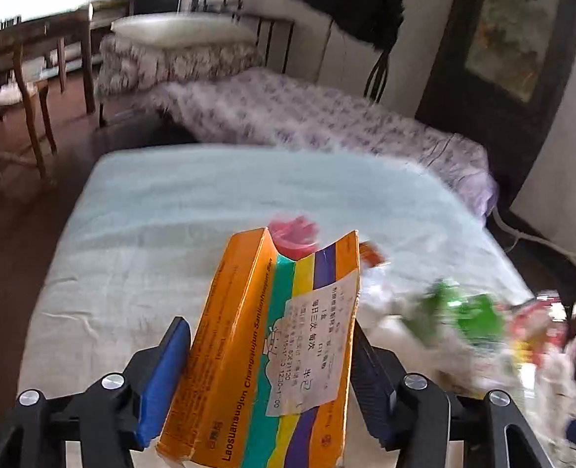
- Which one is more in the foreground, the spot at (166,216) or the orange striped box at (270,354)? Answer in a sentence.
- The orange striped box is the nearer one.
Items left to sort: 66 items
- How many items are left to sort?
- There are 66 items left to sort.
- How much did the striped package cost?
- The photo can't show what the package cost.
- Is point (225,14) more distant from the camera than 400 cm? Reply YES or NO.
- NO
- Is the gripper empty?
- No, it is holding a colorful striped package.
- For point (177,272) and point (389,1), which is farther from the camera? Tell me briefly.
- Looks like point (389,1).
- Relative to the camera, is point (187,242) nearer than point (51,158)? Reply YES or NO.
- YES
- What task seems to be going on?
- Picking up or moving a package over a table.
